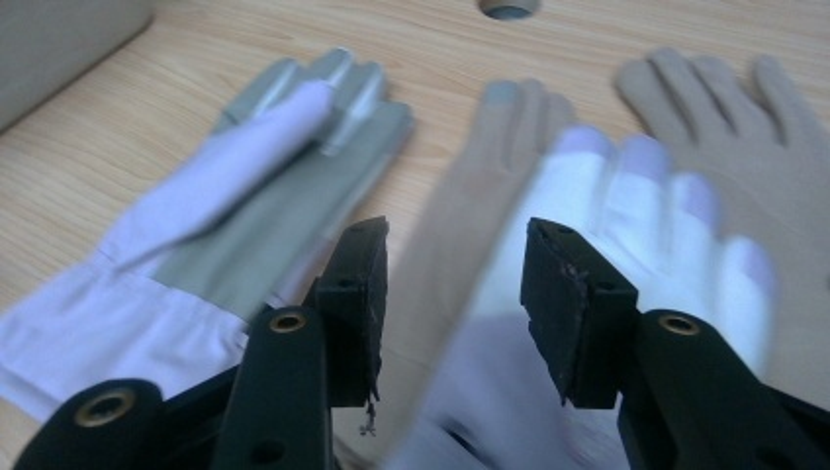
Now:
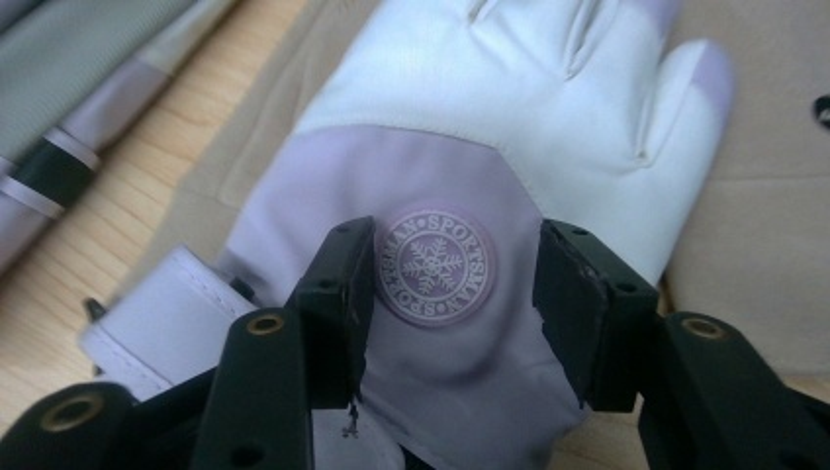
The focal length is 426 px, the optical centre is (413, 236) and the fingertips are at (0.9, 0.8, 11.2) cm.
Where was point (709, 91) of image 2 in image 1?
[758, 281]
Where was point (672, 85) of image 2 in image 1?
[728, 274]
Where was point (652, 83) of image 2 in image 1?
[715, 275]
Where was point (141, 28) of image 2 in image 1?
[322, 211]
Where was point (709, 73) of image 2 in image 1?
[755, 266]
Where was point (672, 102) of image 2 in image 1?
[732, 291]
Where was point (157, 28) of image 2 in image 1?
[332, 209]
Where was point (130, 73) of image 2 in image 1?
[317, 246]
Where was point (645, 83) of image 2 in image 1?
[710, 276]
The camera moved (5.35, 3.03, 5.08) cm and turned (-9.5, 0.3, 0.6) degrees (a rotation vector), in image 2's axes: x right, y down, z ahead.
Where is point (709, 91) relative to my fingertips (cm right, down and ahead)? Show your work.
Match in image 1: (758, 281)
Lens distortion: small
Corrected for the turn = (758, 281) rotated by (9.5, -0.3, -0.6) degrees = (753, 207)
Disparity in y = 207 - 91 = 116 px
Pixels from centre = 207 - 236 = -29 px
Depth = (focal length * move down - pixels from centre * move ahead) / disparity = (426 * 3.03 - (-29) * 5.08) / 116 = (1290.78 - (-147.32)) / 116 = 1438.1 / 116 = 12.4 cm
Right of the camera = (x - centre x) * depth / focal length = (709 - 413) * 12.4 / 426 = 8.6 cm
Down from the camera = (y - centre y) * depth / focal length = (91 - 236) * 12.4 / 426 = -4.2 cm
Offset = (right, down, depth) - fingertips = (8.6, -4.2, 12.4) - (0.9, 0.8, 11.2) = (7.7, -5.0, 1.2) cm
Would the fingertips close on that exact spot? no
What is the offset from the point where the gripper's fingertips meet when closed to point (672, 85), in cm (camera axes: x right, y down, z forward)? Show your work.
Match in image 1: (728, 274)
Lens distortion: small
Corrected for the turn = (728, 274) rotated by (9.5, -0.3, -0.6) degrees = (724, 200)
Disparity in y = 200 - 85 = 115 px
Pixels from centre = 200 - 236 = -36 px
Depth = (focal length * move down - pixels from centre * move ahead) / disparity = (426 * 3.03 - (-36) * 5.08) / 115 = (1290.78 - (-182.88)) / 115 = 1473.66 / 115 = 12.8 cm
Right of the camera = (x - centre x) * depth / focal length = (672 - 413) * 12.8 / 426 = 7.8 cm
Down from the camera = (y - centre y) * depth / focal length = (85 - 236) * 12.8 / 426 = -4.5 cm
Offset = (right, down, depth) - fingertips = (7.8, -4.5, 12.8) - (0.9, 0.8, 11.2) = (6.9, -5.3, 1.6) cm
Would the fingertips close on that exact spot? no
